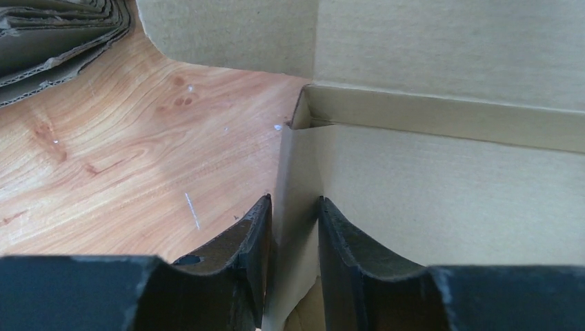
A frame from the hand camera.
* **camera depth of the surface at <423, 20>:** 5.2 in
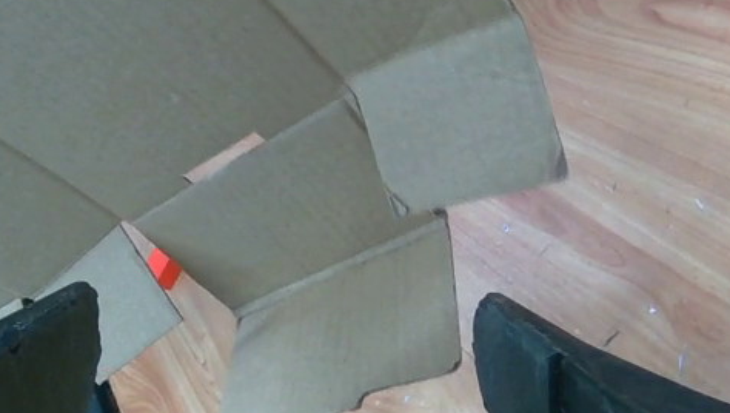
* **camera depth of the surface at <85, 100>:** 6.7 in
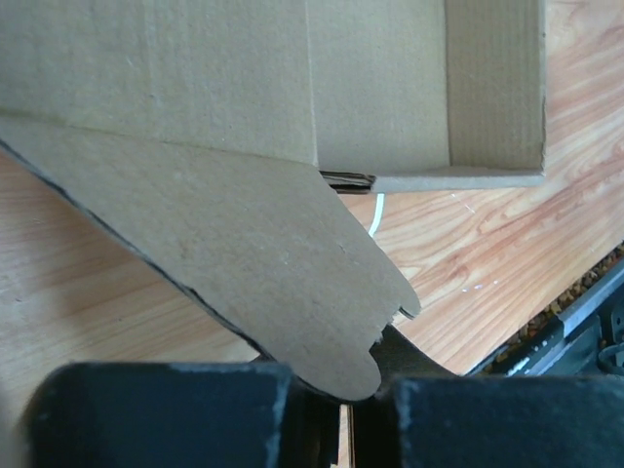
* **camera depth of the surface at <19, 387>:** 5.1 in
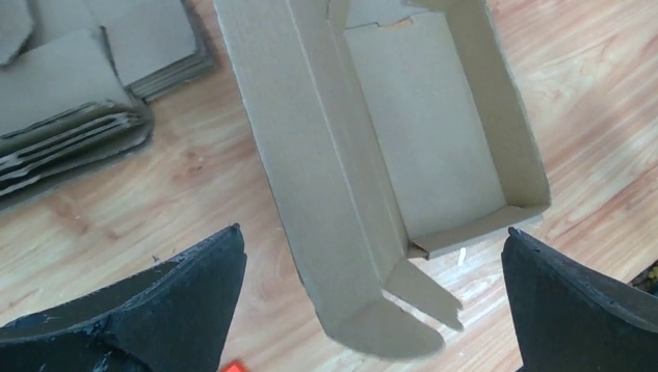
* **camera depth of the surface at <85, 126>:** 10.6 in
